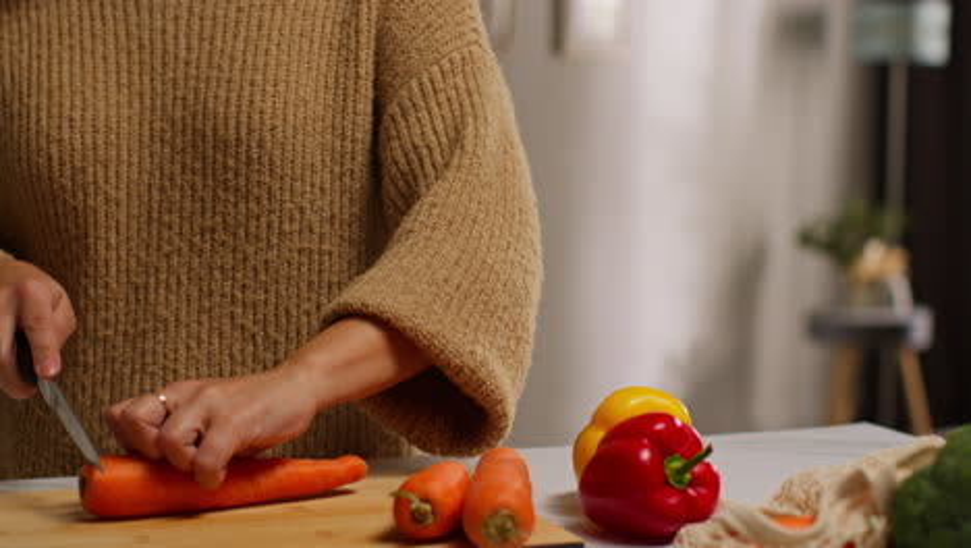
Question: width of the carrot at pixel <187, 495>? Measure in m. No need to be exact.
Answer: About 0.03 m across.

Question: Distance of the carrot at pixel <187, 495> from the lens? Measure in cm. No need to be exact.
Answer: I'd say 134 cm.

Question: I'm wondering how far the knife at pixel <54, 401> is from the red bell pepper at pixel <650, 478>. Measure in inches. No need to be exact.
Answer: Roughly 16 in.

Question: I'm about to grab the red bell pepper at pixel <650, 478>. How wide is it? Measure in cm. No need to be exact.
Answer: Maybe 9 cm.

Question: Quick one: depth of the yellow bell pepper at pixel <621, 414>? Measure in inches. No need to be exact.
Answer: The yellow bell pepper at pixel <621, 414> sits about 60 in away.

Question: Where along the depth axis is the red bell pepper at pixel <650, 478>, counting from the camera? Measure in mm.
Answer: The camera is 1345 mm from the red bell pepper at pixel <650, 478>.

